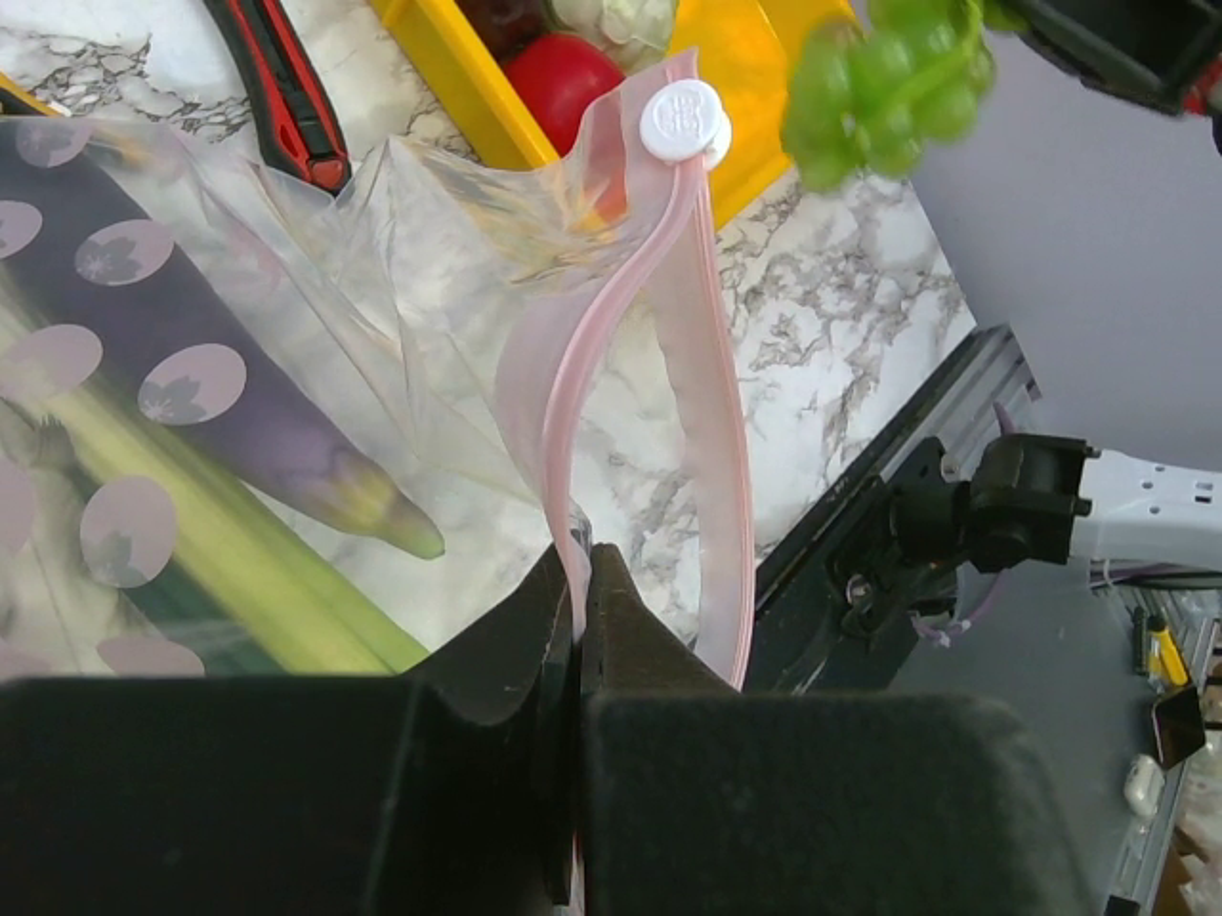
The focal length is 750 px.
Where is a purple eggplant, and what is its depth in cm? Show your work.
Pixel: (86, 256)
Endpoints: (142, 405), (238, 321)
Apparent size = √((238 − 142)² + (405 − 321)²) = 128 px
Real size ≈ 4.3 cm
Depth = focal length × real size ÷ apparent size = 750 × 4.3 ÷ 128 = 25.2 cm
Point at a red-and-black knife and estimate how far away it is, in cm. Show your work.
Pixel: (298, 132)
Endpoints: (253, 103), (317, 79)
Apparent size = √((317 − 253)² + (103 − 79)²) = 68 px
Real size ≈ 3.4 cm
Depth = focal length × real size ÷ apparent size = 750 × 3.4 ÷ 68 = 37.5 cm
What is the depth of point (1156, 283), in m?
0.680
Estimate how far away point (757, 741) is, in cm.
3.2
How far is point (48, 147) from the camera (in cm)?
27.6
